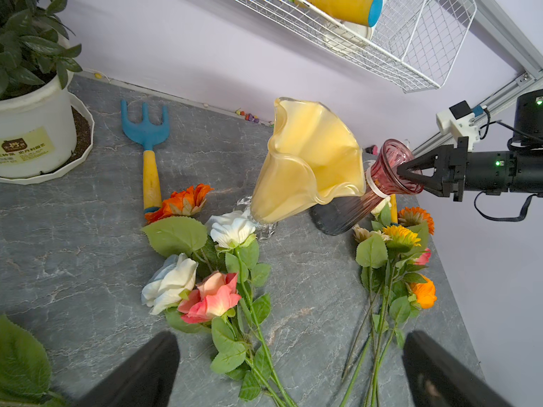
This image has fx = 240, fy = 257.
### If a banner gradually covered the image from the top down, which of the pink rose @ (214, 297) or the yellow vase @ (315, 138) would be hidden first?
the yellow vase

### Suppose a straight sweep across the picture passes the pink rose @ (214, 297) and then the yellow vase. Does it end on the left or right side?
right

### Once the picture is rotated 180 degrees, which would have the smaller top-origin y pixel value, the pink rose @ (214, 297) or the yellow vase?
the pink rose

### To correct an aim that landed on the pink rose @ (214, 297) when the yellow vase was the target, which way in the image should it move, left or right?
right

